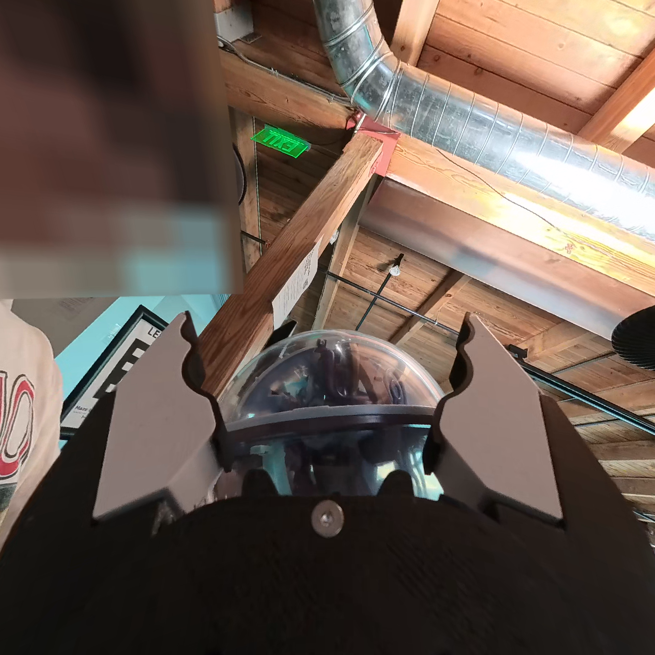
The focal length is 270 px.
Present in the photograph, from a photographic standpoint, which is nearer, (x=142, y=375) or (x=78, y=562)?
(x=78, y=562)

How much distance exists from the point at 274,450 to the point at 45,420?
1.290 ft

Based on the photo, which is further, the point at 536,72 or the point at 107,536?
the point at 536,72

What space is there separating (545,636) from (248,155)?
10.860ft

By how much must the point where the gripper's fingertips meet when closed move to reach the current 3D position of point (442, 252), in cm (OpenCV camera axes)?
(68.9, -43.7, 149.6)

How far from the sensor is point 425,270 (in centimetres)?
311.4

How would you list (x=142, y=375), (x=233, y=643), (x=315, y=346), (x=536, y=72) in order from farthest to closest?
(x=536, y=72)
(x=315, y=346)
(x=142, y=375)
(x=233, y=643)

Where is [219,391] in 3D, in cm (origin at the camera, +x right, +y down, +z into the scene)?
(-34.7, 20.6, 88.5)

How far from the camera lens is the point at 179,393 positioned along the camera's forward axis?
3.13 inches

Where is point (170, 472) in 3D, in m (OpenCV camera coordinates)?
(-0.034, 0.032, 0.060)

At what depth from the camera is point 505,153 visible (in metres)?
1.33

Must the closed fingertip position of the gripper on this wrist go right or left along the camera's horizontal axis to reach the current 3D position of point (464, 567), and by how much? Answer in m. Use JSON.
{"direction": "right", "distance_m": 0.022}

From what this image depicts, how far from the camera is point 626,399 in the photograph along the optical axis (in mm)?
3178

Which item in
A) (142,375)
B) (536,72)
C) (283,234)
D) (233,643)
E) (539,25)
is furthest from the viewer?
(536,72)

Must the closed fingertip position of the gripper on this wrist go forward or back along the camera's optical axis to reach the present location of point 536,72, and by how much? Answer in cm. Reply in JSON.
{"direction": "forward", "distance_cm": 147.1}

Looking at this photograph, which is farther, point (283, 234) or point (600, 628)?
point (283, 234)

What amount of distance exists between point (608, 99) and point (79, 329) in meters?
4.40

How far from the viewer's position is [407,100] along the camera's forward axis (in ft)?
4.34

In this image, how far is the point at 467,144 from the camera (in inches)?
53.43

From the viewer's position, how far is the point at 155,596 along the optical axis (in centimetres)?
4.1

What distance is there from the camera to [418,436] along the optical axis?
0.13 meters

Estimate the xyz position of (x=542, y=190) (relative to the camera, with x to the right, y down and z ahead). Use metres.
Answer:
(1.106, -0.704, 1.416)

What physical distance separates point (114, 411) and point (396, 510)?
7.5 cm

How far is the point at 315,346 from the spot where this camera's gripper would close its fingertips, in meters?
0.04

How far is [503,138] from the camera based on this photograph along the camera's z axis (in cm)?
129.6

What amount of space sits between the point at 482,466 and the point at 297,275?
3.706ft

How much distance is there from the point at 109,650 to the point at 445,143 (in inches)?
70.49
